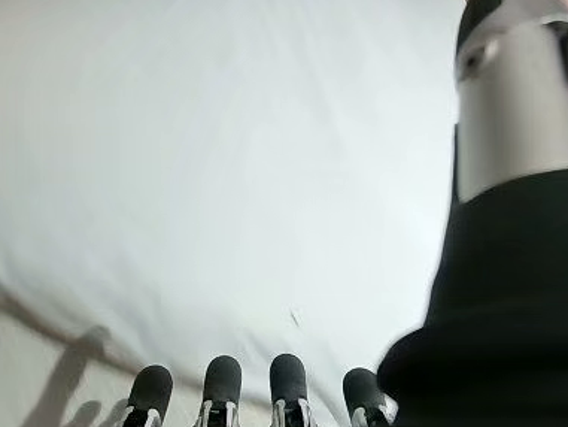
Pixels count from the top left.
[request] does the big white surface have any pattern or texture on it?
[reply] it's mostly plain, with some faint creases and wrinkles.
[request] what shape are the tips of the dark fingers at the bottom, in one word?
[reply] rounded
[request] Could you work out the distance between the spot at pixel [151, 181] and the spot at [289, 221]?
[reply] 10.7 cm
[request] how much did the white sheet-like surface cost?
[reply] can't tell from the photo
